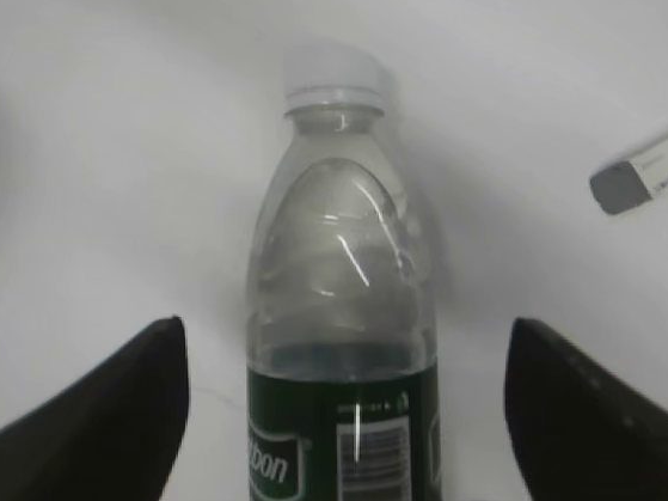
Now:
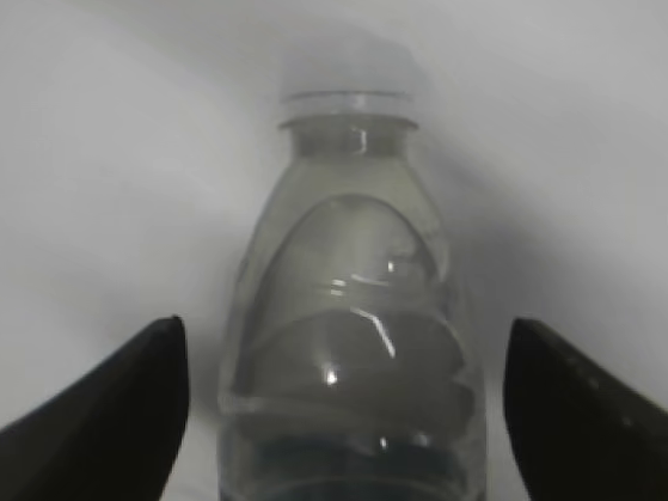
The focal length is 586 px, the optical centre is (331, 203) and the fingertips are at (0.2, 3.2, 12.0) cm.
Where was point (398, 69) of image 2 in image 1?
[367, 70]
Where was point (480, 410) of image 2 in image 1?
[430, 310]
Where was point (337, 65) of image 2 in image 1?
[323, 68]
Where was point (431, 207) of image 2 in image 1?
[392, 167]
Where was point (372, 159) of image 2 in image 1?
[349, 135]
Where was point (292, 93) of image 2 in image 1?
[293, 90]
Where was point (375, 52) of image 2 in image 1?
[350, 57]
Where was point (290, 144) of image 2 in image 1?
[293, 127]
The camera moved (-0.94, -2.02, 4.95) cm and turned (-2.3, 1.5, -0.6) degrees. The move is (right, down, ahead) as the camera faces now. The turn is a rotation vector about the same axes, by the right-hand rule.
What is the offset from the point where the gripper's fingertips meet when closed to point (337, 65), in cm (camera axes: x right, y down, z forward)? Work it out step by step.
Same point in image 1: (323, 68)
Lens distortion: small
Without the rotation = (323, 68) rotated by (2.3, -1.5, 0.6) degrees = (309, 43)
Shift in x = 309 - 337 = -28 px
Pixels from centre = 309 - 331 = -22 px
Depth = (focal length × move right - pixels from centre × move ahead) / shift = (586 × (-0.94) - (-22) × 4.95) / (-28) = (-550.84 - (-108.9)) / (-28) = -441.94 / (-28) = 15.8 cm
Right of the camera = (x - centre x) × depth / focal length = (337 - 331) × 15.8 / 586 = 0.2 cm
Down from the camera = (y - centre y) × depth / focal length = (65 - 203) × 15.8 / 586 = -3.7 cm
From the fingertips = (right, down, depth) - fingertips = (0.2, -3.7, 15.8) - (0.2, 3.2, 12.0) = (0.0, -6.9, 3.8) cm
Between the fingers? no
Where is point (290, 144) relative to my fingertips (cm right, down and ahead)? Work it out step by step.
Same point in image 1: (293, 127)
Lens distortion: small
Without the rotation = (293, 127) rotated by (2.3, -1.5, 0.6) degrees = (278, 102)
Shift in y = 102 - 144 = -42 px
Pixels from centre = 102 - 203 = -101 px
Depth = (focal length × move down - pixels from centre × move ahead) / shift = (586 × (-2.02) - (-101) × 4.95) / (-42) = (-1183.72 - (-499.95)) / (-42) = -683.77 / (-42) = 16.3 cm
Right of the camera = (x - centre x) × depth / focal length = (290 - 331) × 16.3 / 586 = -1.1 cm
Down from the camera = (y - centre y) × depth / focal length = (144 - 203) × 16.3 / 586 = -1.6 cm
From the fingertips = (right, down, depth) - fingertips = (-1.1, -1.6, 16.3) - (0.2, 3.2, 12.0) = (-1.3, -4.8, 4.3) cm
Between the fingers? no
